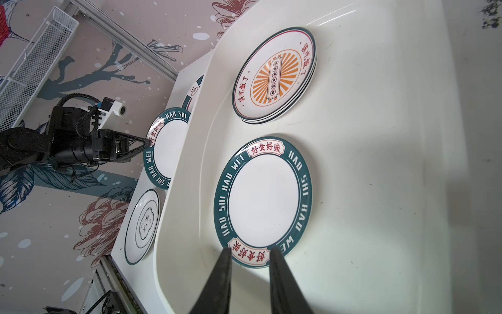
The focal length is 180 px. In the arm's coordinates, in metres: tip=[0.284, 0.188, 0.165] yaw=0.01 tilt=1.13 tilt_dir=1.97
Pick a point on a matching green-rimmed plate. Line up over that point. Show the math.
Matching green-rimmed plate: at (263, 201)
Spot straight below the gripper: (333, 257)
Gap right in the picture ≈ -0.081 m
Gap up in the picture ≈ 0.072 m
Picture right, in the arm's axes = (cos(yaw), sin(yaw)) = (cos(0.01), sin(0.01)) = (1.000, 0.010)
Picture up, in the arm's axes = (-sin(yaw), cos(yaw)) = (-0.010, 1.000)
Move = gap right × picture right + gap up × picture up = -0.081 × (1.000, 0.010) + 0.072 × (-0.010, 1.000) = (-0.082, 0.071) m
New position = tip + move = (0.284, 0.188) + (-0.082, 0.071) = (0.202, 0.259) m
Distance to move = √((-0.082)² + 0.071²) = 0.108 m
Lined up before the move (within 0.02 m)? 0.108 ≥ 0.02, so no
